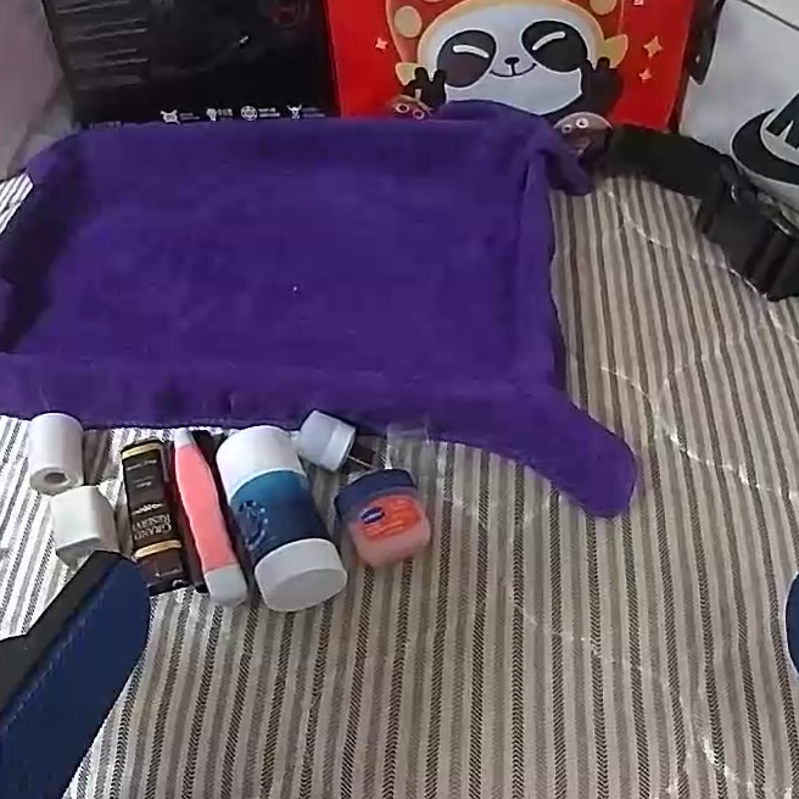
Would you mind estimating how wide the red-lidded jar is in inches?
=> 1.5 inches.
Say the depth of the red-lidded jar. Give it in inches.
=> 12.1 inches.
What's the distance from my viewpoint to the white-and-blue bottle in inches?
=> 11.5 inches.
